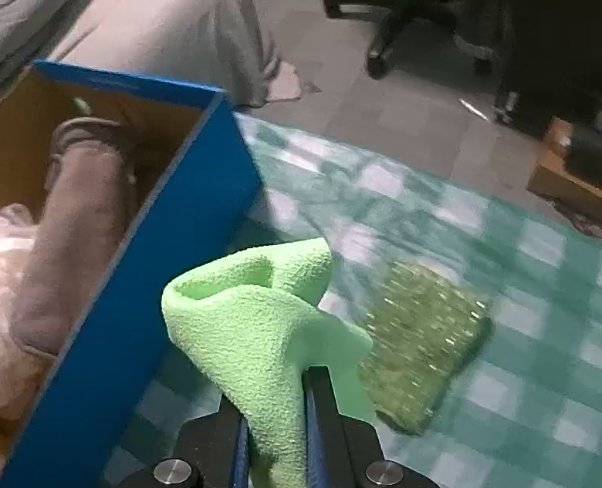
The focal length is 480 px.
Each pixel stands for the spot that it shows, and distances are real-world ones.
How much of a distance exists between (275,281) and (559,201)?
1.148 m

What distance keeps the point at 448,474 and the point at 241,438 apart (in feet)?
0.777

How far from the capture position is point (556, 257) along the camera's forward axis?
0.322 meters

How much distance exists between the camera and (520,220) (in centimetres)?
33.9

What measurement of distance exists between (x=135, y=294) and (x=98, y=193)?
0.311 ft

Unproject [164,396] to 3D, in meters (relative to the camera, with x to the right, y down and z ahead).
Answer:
(-0.099, 0.111, 0.325)

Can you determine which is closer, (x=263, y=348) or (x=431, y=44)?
(x=263, y=348)

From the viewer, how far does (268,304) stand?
10.8cm

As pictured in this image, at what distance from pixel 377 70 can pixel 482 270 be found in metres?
1.127

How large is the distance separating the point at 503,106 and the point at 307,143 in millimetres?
966

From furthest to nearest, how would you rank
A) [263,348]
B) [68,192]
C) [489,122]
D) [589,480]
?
[489,122]
[68,192]
[589,480]
[263,348]

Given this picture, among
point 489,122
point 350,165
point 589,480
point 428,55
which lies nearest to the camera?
point 589,480

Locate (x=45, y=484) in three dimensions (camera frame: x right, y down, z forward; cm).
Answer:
(-16.1, 15.2, 24.2)

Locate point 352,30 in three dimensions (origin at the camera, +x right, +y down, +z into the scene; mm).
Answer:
(175, -703, 1457)

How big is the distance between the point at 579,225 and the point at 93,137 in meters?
1.094

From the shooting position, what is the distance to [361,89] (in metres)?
1.329

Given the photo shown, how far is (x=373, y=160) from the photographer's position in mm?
382

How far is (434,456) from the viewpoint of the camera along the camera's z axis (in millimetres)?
278

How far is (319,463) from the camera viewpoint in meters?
0.081

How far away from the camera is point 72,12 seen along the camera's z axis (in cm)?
102.3

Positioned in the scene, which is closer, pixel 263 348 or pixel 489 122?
pixel 263 348

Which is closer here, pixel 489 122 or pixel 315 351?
pixel 315 351

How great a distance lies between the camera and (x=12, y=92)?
1.179 ft
